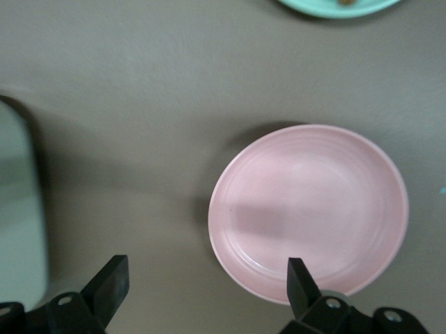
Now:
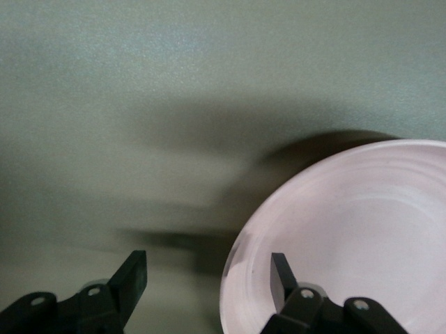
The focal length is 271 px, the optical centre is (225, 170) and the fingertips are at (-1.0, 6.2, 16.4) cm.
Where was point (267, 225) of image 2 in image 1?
[235, 181]
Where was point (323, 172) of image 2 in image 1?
[268, 144]
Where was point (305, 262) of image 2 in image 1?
[263, 204]
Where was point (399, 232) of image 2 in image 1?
[321, 184]
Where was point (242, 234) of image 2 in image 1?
[217, 187]
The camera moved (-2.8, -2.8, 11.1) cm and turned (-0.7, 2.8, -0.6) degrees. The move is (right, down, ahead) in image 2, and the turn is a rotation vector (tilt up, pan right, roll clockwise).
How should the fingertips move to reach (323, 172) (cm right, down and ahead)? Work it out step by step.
Match in image 1: (268, 144)
Lens distortion: small
Corrected for the turn = (268, 144) rotated by (0.7, -2.8, 0.6) degrees = (255, 141)
Parallax in x = 255 - 323 = -68 px
Pixels from centre = 255 - 225 = 30 px
Depth = (focal length * move right - pixels from centre * move ahead) / parallax = (271 * (-2.8) - 30 * 11.1) / (-68) = (-758.8 - 333) / (-68) = -1091.8 / (-68) = 16.1 cm
Right of the camera = (x - centre x) * depth / focal length = (323 - 225) * 16.1 / 271 = 5.8 cm
Down from the camera = (y - centre y) * depth / focal length = (172 - 170) * 16.1 / 271 = 0.1 cm
Offset = (right, down, depth) - fingertips = (5.8, 0.1, 16.1) - (-1.0, 6.2, 16.4) = (6.8, -6.1, -0.3) cm
Between the fingers? no
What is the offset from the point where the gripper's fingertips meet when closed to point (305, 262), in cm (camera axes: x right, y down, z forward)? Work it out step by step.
Match in image 1: (263, 204)
Lens distortion: small
Corrected for the turn = (263, 204) rotated by (0.7, -2.8, 0.6) degrees = (249, 201)
Parallax in y = 201 - 262 = -61 px
Pixels from centre = 201 - 170 = 31 px
Depth = (focal length * move down - pixels from centre * move ahead) / parallax = (271 * (-2.8) - 31 * 11.1) / (-61) = (-758.8 - 344.1) / (-61) = -1102.9 / (-61) = 18.1 cm
Right of the camera = (x - centre x) * depth / focal length = (305 - 225) * 18.1 / 271 = 5.3 cm
Down from the camera = (y - centre y) * depth / focal length = (262 - 170) * 18.1 / 271 = 6.1 cm
Offset = (right, down, depth) - fingertips = (5.3, 6.1, 18.1) - (-1.0, 6.2, 16.4) = (6.3, -0.1, 1.7) cm
Between the fingers? no
